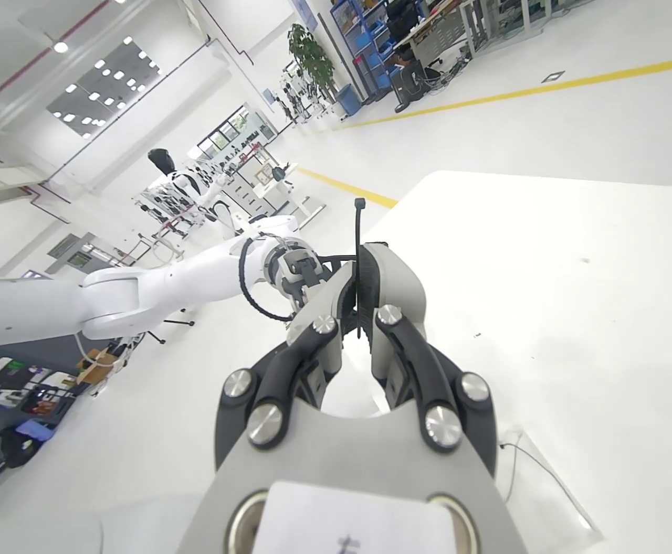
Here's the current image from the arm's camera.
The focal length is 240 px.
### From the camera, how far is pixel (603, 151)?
128.4 centimeters.

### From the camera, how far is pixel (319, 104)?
539.4 centimeters.

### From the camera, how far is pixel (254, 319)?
218.1 centimeters.

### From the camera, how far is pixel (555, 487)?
25.5 centimeters.

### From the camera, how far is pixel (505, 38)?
296.6 centimeters.

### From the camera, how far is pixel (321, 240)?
242.2 centimeters.

